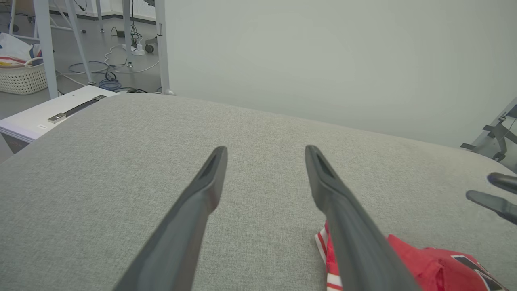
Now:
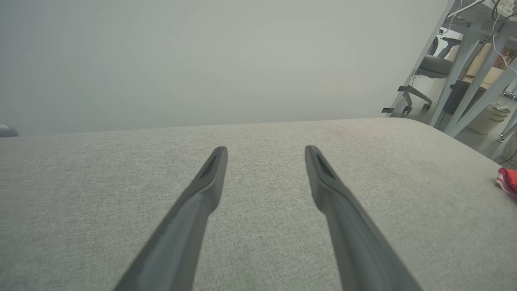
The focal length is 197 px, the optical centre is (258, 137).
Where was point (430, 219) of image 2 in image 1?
[464, 215]
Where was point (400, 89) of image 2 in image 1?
[485, 128]
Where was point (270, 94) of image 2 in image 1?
[352, 107]
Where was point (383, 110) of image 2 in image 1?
[462, 145]
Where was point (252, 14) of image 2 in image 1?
[354, 43]
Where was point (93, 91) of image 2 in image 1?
[228, 82]
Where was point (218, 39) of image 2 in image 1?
[322, 58]
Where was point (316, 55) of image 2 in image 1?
[402, 81]
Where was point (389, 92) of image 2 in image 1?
[473, 130]
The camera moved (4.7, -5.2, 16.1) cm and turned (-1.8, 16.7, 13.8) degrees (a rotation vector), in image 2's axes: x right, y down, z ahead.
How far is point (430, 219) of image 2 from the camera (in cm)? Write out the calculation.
Match in image 1: (464, 215)
Lens distortion: too large to triangulate
Depth by eye ~ 22.1 cm
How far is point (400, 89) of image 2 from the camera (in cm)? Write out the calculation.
Match in image 1: (485, 128)
Lens distortion: too large to triangulate
Depth by eye ~ 73.0 cm
